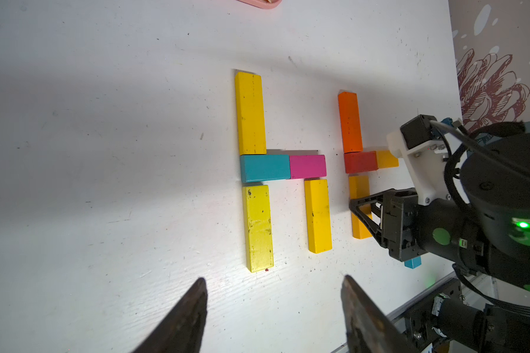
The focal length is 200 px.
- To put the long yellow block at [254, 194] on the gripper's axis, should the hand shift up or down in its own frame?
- down
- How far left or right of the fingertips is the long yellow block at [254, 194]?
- 2.0 cm to the left
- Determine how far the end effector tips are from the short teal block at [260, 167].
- 14.4 cm
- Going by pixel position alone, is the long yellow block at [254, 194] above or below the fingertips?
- above
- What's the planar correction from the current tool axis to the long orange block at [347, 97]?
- 11.6 cm to the right, 4.8 cm up
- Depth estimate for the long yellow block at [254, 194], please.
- 22.2 cm
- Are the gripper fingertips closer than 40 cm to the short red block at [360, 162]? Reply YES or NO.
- YES
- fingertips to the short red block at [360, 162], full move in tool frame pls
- 13.7 cm to the right, 3.6 cm down, 21.9 cm forward
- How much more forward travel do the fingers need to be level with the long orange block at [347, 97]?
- 26.1 cm
